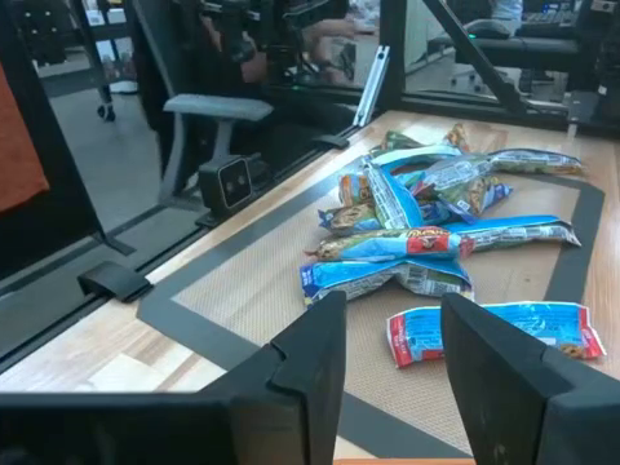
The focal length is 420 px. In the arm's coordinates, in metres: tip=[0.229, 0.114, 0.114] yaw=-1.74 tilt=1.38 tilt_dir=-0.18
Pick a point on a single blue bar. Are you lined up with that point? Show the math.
Single blue bar: pixel (535, 323)
Going straight down, the gripper lands: below the picture
Error right in the picture ≈ 0.107 m
Error up in the picture ≈ 0.112 m
Picture right, in the arm's axes = (cos(yaw), sin(yaw)) = (cos(-1.74), sin(-1.74)) = (-0.168, -0.986)
Picture up, in the arm's axes = (-sin(yaw), cos(yaw)) = (0.986, -0.168)
Move = error right · picture right + error up · picture up = 0.107 · (-0.168, -0.986) + 0.112 · (0.986, -0.168) = (0.092, -0.124) m
Goal = tip + move = (0.229, 0.114) + (0.092, -0.124) = (0.321, -0.010) m
Distance to move = √(0.092² + (-0.124)²) = 0.154 m
Lined up (within 0.02 m)? 0.154 ≥ 0.02, so no
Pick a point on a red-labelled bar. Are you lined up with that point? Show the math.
Red-labelled bar: pixel (425, 239)
Going straight down, the gripper lands: below the picture
Error right in the picture ≈ 0.043 m
Error up in the picture ≈ 0.179 m
Picture right, in the arm's axes = (cos(yaw), sin(yaw)) = (cos(-1.74), sin(-1.74)) = (-0.168, -0.986)
Picture up, in the arm's axes = (-sin(yaw), cos(yaw)) = (0.986, -0.168)
Move = error right · picture right + error up · picture up = 0.043 · (-0.168, -0.986) + 0.179 · (0.986, -0.168) = (0.169, -0.072) m
Goal = tip + move = (0.229, 0.114) + (0.169, -0.072) = (0.398, 0.042) m
Distance to move = √(0.169² + (-0.072)²) = 0.184 m
Lined up (within 0.02 m)? 0.184 ≥ 0.02, so no
